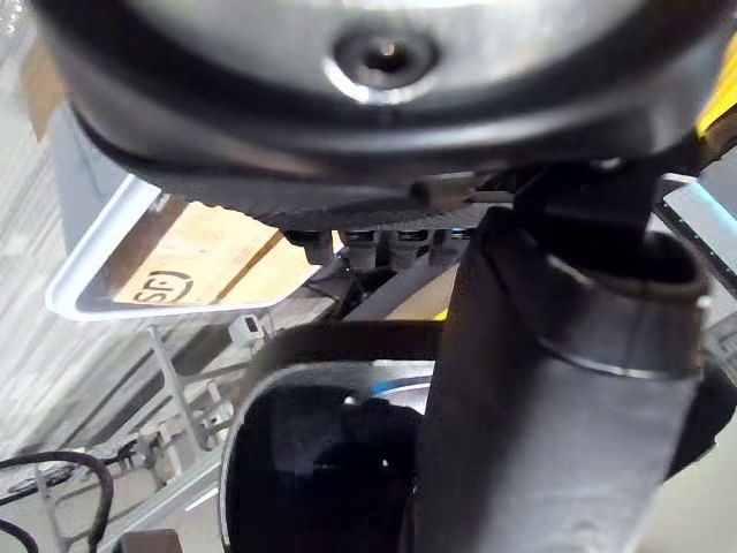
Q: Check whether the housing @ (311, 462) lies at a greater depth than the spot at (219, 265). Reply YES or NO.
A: NO
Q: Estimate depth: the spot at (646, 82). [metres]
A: 0.040 metres
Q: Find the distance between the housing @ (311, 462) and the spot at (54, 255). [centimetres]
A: 133.2 centimetres
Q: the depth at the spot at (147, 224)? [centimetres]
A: 43.0 centimetres
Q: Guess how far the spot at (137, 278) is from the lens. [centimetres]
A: 45.5 centimetres
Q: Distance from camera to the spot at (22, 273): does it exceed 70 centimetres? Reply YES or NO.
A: YES
